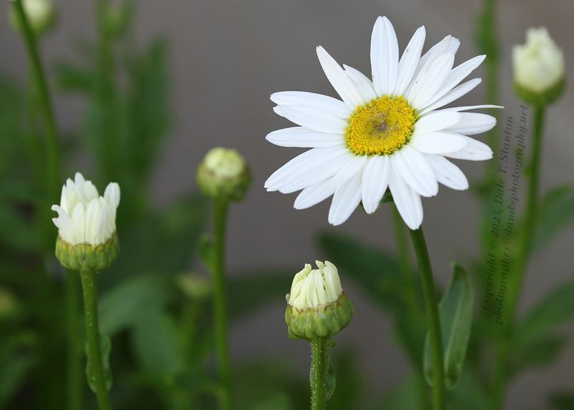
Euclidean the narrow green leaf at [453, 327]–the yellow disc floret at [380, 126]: 80 millimeters
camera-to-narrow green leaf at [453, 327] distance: 397 millimeters
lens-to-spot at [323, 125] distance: 361 millimeters
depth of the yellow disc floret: 353 millimeters
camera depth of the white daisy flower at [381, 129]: 352 millimeters
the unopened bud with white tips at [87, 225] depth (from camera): 371 millimeters
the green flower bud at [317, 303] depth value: 347 millimeters
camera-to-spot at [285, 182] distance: 341 millimeters
